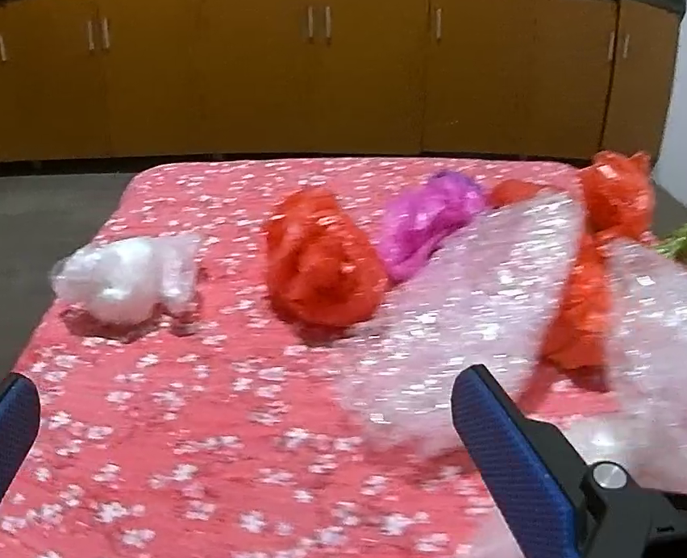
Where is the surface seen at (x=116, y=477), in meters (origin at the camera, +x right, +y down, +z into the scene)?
(-0.106, 0.101, 0.212)

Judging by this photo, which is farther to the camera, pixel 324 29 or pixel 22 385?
pixel 324 29

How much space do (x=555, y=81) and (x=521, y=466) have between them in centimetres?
191.6

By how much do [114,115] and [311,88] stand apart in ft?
2.37

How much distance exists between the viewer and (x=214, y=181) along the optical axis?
1.652ft

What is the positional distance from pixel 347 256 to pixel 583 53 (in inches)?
70.79

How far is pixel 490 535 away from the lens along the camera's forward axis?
171 millimetres

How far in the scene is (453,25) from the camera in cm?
152.0

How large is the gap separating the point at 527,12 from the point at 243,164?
1.48m

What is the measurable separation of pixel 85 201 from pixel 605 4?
2.08 m

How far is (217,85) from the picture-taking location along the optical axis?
1.57 meters

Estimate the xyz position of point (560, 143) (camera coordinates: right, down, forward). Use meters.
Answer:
(0.891, -0.510, 1.807)

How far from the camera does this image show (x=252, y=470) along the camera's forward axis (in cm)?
22.9

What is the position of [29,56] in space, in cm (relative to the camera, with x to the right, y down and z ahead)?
(-111.2, -79.9, 139.6)

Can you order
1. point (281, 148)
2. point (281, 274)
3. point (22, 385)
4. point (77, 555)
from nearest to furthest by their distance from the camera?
point (22, 385)
point (77, 555)
point (281, 274)
point (281, 148)

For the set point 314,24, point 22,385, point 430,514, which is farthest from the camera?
point 314,24

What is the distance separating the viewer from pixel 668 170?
5.942 ft

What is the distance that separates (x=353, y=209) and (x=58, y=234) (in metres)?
1.27

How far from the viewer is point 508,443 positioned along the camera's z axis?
0.09 meters

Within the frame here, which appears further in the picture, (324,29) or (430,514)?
(324,29)

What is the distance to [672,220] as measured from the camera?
63.28 inches

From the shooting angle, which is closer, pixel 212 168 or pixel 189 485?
pixel 189 485

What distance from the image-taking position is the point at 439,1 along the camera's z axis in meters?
1.47
